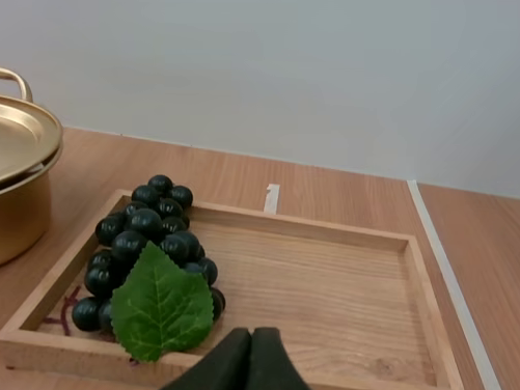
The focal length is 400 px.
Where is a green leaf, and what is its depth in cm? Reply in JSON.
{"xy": [160, 304], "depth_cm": 21.7}
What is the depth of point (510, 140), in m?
0.46
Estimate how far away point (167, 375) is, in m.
0.22
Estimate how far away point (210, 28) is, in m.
0.40
